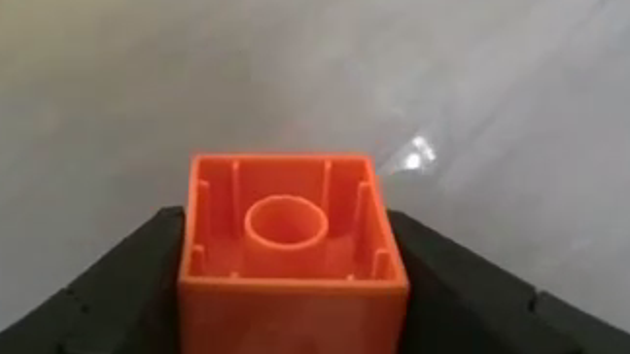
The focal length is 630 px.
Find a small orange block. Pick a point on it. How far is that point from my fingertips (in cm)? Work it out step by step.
Where the fingertips would meet: at (283, 236), depth ≈ 11.0 cm
Small orange block: at (292, 259), depth ≈ 9.1 cm
Ahead = object depth − fingertip depth = 9.1 − 11.0 = -1.9 cm
Right of the fingertips ≈ 0.0 cm
Down from the fingertips ≈ 0.0 cm
Total distance = √(ahead² + right² + down²) = √((-1.9)² + 0.0² + 0.0²) = 1.9 cm
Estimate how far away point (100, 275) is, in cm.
8.0
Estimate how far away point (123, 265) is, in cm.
8.2
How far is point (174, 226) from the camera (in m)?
0.098
